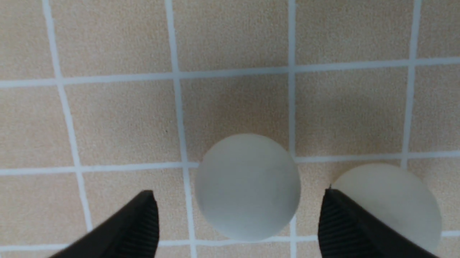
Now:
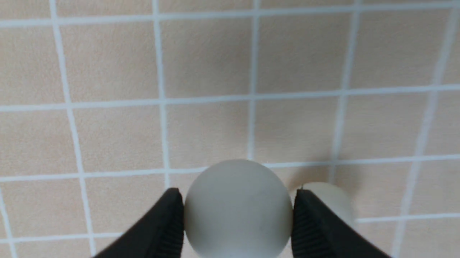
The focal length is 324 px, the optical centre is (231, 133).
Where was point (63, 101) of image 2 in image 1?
[52, 75]
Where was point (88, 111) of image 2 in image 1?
[84, 88]
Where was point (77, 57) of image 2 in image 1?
[68, 17]
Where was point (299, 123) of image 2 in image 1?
[352, 102]
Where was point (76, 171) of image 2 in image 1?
[71, 164]
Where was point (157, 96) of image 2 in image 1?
[170, 69]
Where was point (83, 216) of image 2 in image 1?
[81, 219]
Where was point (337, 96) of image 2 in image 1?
[405, 68]
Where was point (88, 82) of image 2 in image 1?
[84, 51]
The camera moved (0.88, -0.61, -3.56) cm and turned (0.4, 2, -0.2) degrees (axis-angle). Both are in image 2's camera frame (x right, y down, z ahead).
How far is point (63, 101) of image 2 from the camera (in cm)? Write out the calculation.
Match in image 1: (52, 75)
Lens distortion: small
Without the rotation = (52, 75) rotated by (-0.4, -2, 0.2) degrees = (37, 76)
Shift in x = 37 - 63 = -26 px
Pixels from centre = 37 - 231 = -194 px
Depth = (focal length * move right - pixels from centre * move ahead) / shift = (324 * 0.88 - (-194) * (-3.56)) / (-26) = (285.12 - 690.64) / (-26) = -405.52 / (-26) = 15.6 cm
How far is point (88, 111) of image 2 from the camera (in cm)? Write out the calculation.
Match in image 1: (84, 88)
Lens distortion: small
Without the rotation = (84, 88) rotated by (-0.4, -2, 0.2) degrees = (70, 89)
Shift in y = 89 - 111 = -22 px
Pixels from centre = 89 - 133 = -44 px
Depth = (focal length * move down - pixels from centre * move ahead) / shift = (324 * (-0.61) - (-44) * (-3.56)) / (-22) = (-197.64 - 156.64) / (-22) = -354.28 / (-22) = 16.1 cm
